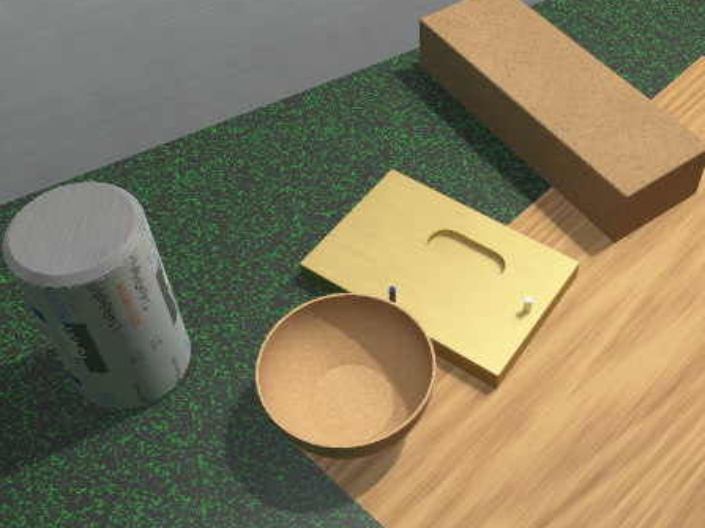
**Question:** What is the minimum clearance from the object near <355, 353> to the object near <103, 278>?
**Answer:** Roughly 50 mm.

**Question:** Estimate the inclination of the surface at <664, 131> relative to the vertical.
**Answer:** Roughly 90°.

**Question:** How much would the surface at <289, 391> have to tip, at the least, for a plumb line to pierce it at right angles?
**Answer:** Roughly 45°.

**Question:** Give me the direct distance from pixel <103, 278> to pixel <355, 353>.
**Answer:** Roughly 155 mm.

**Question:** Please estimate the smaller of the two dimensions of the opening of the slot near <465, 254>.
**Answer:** Roughly 25 mm.

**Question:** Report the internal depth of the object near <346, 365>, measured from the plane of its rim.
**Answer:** Roughly 39 mm.

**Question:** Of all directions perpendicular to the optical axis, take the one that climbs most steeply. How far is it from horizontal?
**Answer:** Roughly 38°.

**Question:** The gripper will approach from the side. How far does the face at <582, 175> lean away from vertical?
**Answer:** Roughly 0°.

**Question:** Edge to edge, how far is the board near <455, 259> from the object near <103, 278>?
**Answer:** Roughly 77 mm.

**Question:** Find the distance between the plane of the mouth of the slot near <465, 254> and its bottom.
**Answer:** Roughly 6 mm.

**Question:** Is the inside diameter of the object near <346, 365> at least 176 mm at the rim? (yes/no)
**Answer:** No.

